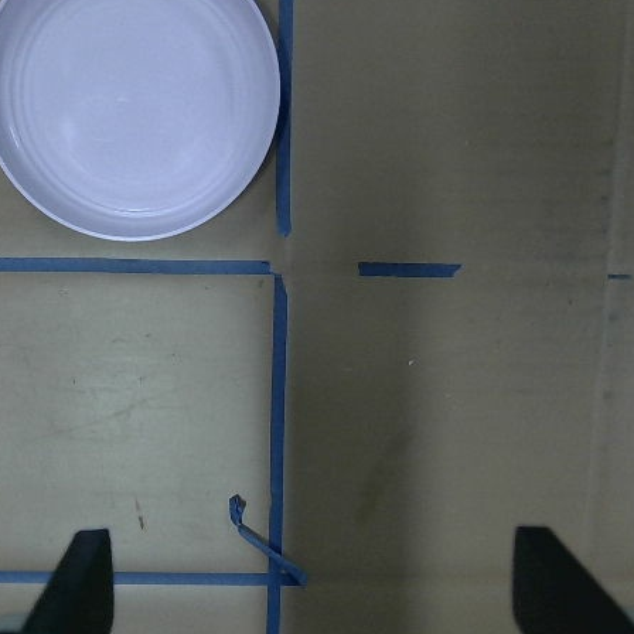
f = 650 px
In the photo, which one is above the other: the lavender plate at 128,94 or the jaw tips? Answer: The lavender plate at 128,94.
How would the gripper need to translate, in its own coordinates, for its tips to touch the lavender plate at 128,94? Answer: 10.8 centimetres to the left / 16.8 centimetres up / 31.5 centimetres forward.
